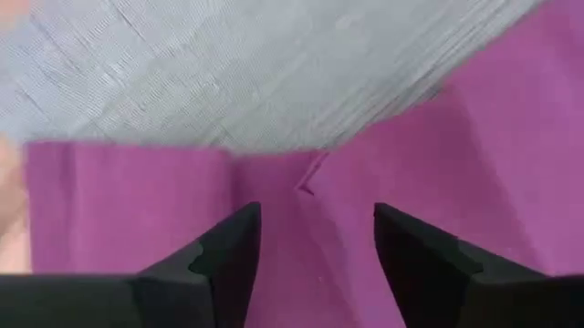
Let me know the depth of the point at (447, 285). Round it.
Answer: 7 cm.
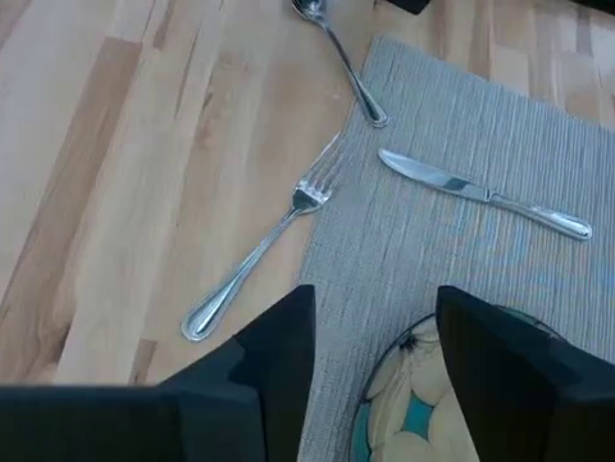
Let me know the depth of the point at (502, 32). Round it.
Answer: 44 cm.
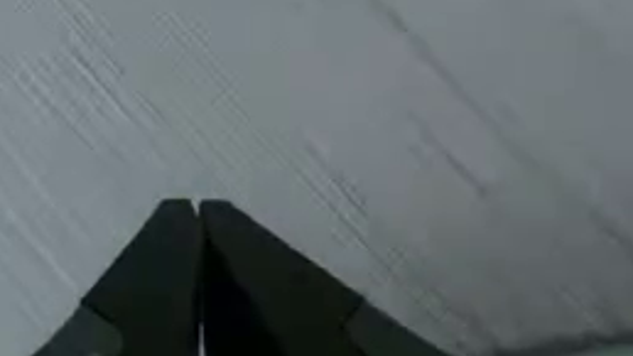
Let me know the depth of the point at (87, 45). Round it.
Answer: 21 cm.
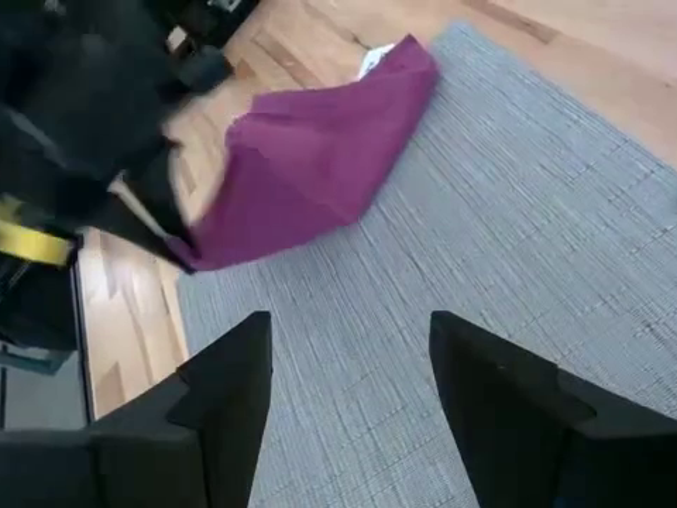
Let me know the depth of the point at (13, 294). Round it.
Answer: 68 cm.
